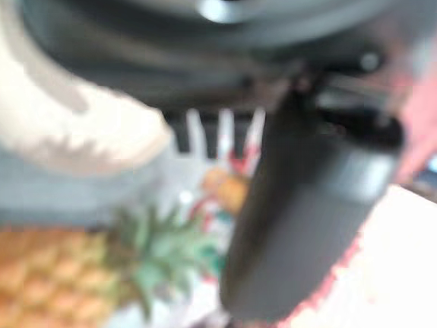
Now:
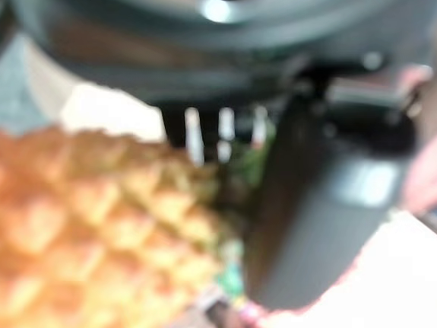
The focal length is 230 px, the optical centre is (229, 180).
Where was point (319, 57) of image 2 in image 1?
on the gripper
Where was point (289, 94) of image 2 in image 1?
on the gripper
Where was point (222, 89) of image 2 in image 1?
on the gripper
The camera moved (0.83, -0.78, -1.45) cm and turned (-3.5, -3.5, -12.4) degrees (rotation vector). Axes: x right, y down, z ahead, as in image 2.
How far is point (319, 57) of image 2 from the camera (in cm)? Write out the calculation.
Same point in image 1: it moves with the camera, so can't triangulate
Depth ≈ 5.5 cm
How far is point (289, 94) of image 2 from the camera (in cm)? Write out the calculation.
Same point in image 1: it moves with the camera, so can't triangulate
Depth ≈ 6.5 cm
